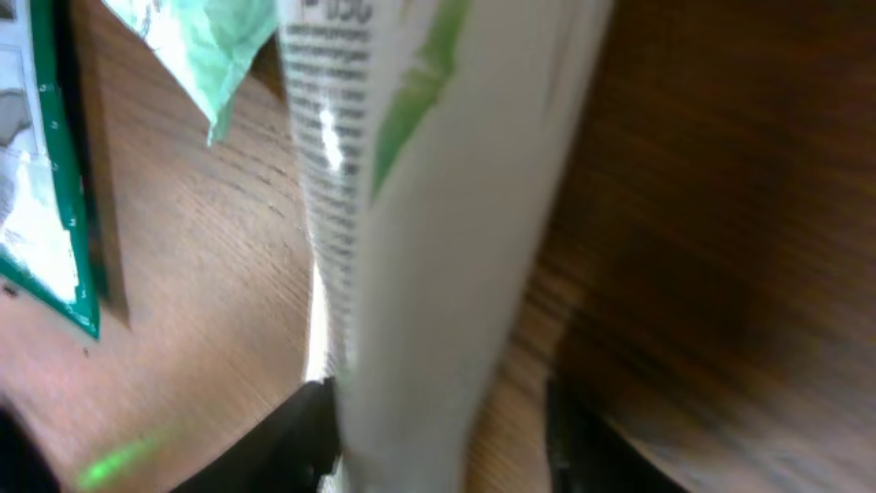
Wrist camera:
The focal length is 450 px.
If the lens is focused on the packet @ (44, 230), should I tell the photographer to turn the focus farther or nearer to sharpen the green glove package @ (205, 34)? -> nearer
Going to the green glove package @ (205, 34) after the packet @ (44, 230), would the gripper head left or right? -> right
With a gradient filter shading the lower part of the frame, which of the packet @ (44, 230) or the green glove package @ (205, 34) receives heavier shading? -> the packet
